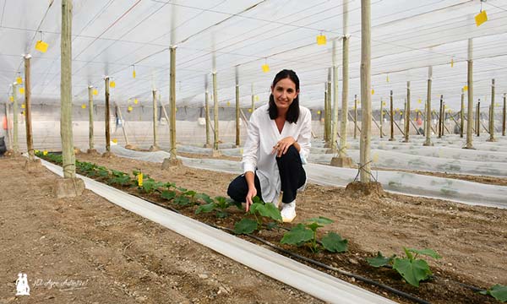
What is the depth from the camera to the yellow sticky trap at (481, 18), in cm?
380.1
